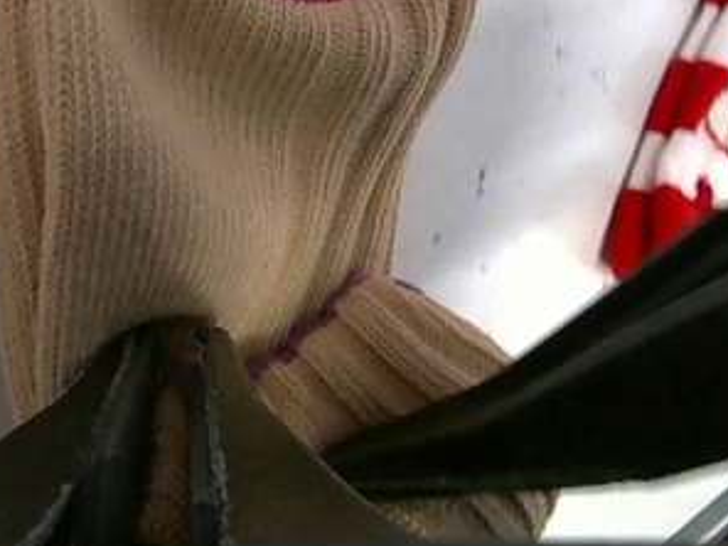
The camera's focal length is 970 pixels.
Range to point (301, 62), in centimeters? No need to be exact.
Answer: I'd say 13 cm.
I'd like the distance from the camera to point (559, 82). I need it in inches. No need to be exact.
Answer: Around 9 in.
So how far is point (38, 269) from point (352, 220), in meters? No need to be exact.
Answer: That's roughly 0.05 m.
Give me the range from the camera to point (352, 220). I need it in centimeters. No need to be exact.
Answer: Point (352, 220) sits about 15 cm away.
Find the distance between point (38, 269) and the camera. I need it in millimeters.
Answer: Maybe 121 mm.
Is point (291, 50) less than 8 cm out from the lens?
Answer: No.
